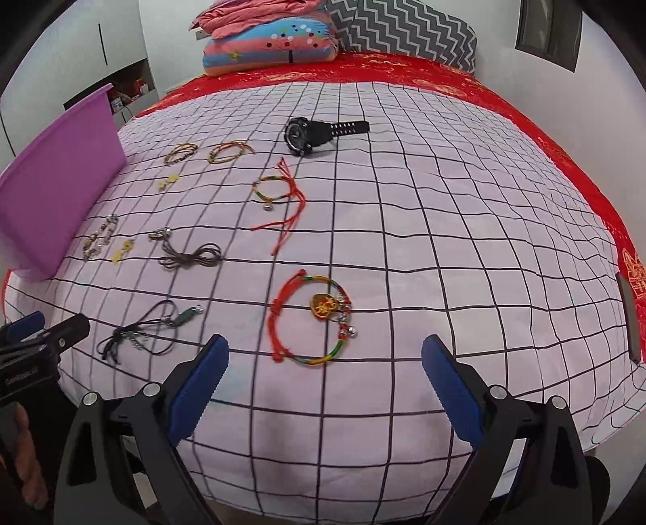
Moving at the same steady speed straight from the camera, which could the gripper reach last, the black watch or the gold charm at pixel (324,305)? The black watch
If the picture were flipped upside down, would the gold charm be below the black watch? No
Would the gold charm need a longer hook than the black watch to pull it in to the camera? No
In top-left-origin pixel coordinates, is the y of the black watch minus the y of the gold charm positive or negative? Negative
